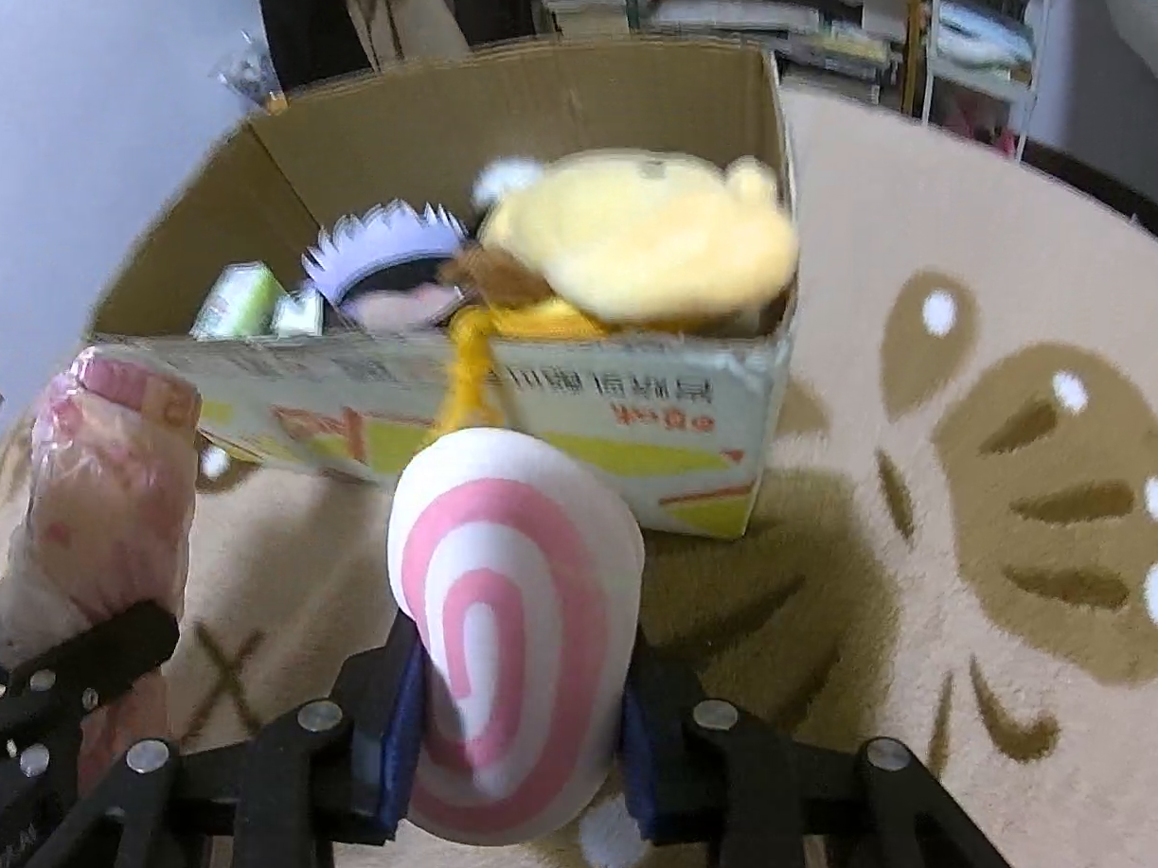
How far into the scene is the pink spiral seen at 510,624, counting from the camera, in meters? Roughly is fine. around 0.09 m
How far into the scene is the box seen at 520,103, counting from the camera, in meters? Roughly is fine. around 0.21 m
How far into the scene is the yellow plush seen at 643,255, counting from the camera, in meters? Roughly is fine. around 0.10 m
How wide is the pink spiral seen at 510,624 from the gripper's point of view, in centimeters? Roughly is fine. around 4 cm
